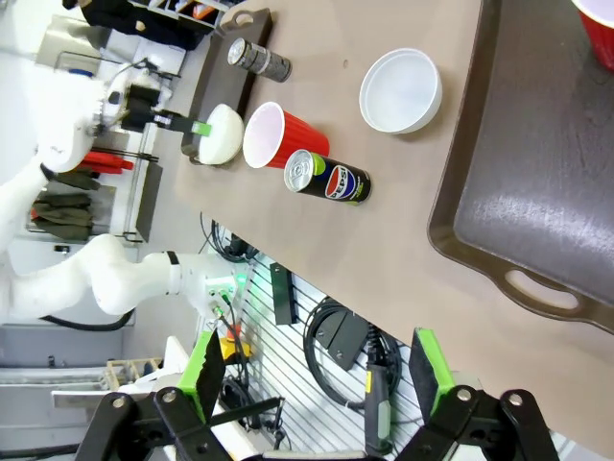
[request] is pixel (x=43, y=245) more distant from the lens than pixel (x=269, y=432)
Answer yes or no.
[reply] Yes.
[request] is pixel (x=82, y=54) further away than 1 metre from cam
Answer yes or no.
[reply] Yes.
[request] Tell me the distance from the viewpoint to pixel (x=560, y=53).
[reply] Roughly 0.275 metres from the viewpoint.
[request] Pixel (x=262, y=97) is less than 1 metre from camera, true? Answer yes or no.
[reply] Yes.
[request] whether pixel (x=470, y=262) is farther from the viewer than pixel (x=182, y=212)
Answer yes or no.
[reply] No.
